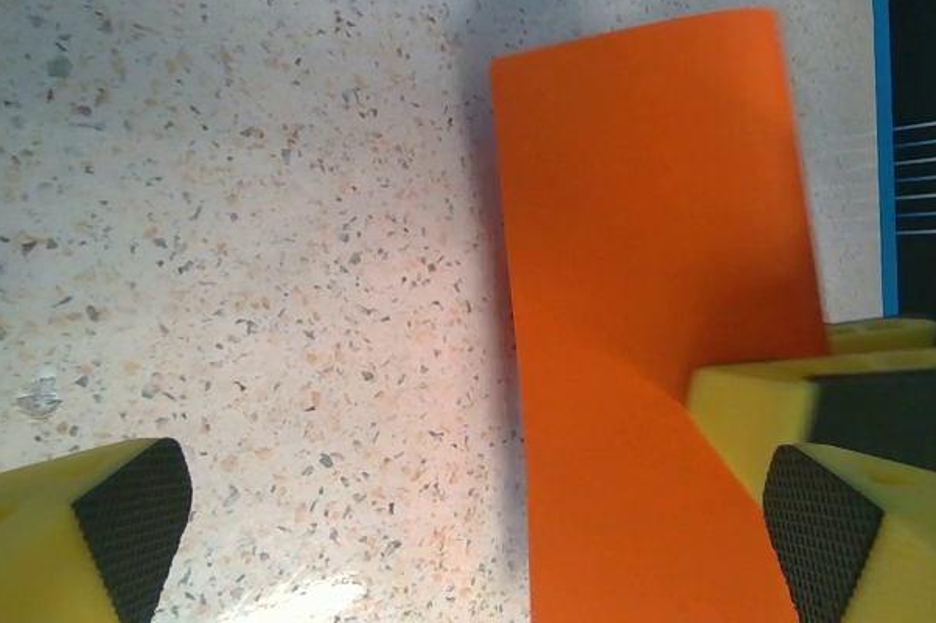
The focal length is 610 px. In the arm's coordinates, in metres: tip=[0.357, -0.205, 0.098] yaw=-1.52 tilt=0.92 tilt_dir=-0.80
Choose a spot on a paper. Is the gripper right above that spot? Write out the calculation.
Paper: at (653, 221)
Going straight down, the gripper lands at: (242, 400)
Error right in the picture: about 0.093 m
Error up in the picture: about 0.049 m
Picture right, in the arm's axes = (cos(yaw), sin(yaw)) = (cos(-1.52), sin(-1.52)) = (0.051, -0.999)
Picture up, in the arm's axes = (-sin(yaw), cos(yaw)) = (0.999, 0.051)
Move = error right * picture right + error up * picture up = 0.093 * (0.051, -0.999) + 0.049 * (0.999, 0.051) = (0.054, -0.090) m
New position = tip + move = (0.357, -0.205) + (0.054, -0.090) = (0.411, -0.295) m
Length of the move = sqrt(0.054^2 + (-0.090)^2) = 0.105 m
Lined up (within 0.02 m)? 0.105 >= 0.02, so no
